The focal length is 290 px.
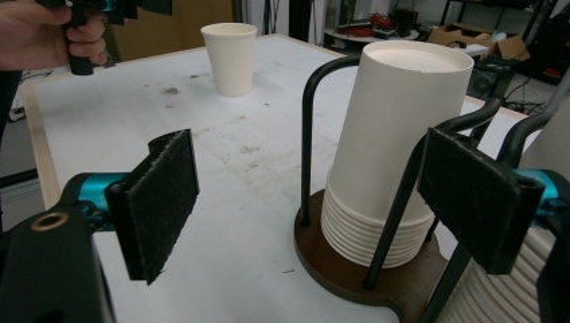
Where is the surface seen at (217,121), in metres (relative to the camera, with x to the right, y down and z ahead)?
(-0.088, -0.051, 0.380)

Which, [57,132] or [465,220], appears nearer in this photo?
[465,220]

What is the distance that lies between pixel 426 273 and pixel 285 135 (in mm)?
213

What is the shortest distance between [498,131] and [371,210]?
303 millimetres

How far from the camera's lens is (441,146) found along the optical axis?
0.091m

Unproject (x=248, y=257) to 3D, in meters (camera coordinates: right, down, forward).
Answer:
(-0.027, 0.071, 0.216)

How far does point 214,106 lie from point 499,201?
1.265 feet

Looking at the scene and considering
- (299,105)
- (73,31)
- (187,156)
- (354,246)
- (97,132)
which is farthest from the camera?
(299,105)

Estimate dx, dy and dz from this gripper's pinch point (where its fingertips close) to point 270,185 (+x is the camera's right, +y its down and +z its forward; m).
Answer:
(-0.022, 0.016, 0.168)

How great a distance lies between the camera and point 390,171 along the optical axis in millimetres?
157

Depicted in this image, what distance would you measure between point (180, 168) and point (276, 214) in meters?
0.165

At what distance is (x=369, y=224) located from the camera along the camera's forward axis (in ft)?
0.576

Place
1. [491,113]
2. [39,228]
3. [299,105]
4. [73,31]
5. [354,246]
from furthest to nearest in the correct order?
[299,105] → [73,31] → [354,246] → [491,113] → [39,228]

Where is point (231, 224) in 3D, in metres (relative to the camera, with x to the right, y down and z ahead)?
(-0.044, 0.052, 0.241)

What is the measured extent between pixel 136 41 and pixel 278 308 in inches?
80.81

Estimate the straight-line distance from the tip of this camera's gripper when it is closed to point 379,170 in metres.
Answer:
0.063

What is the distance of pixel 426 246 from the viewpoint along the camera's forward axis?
21.4 centimetres

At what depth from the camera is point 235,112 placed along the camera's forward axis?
0.401 m

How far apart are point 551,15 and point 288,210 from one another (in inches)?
122.83

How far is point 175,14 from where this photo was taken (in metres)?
1.721

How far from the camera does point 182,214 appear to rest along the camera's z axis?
94 mm

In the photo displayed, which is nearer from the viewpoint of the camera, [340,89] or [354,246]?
[354,246]

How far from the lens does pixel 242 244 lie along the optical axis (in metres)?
0.225

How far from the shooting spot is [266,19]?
1355 millimetres

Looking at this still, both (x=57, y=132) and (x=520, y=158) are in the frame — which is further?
(x=57, y=132)

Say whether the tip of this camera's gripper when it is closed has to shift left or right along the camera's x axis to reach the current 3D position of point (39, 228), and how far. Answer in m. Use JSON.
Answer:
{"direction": "left", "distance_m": 0.061}

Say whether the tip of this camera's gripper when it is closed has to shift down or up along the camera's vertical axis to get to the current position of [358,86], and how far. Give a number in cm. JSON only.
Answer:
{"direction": "up", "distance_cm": 4.6}
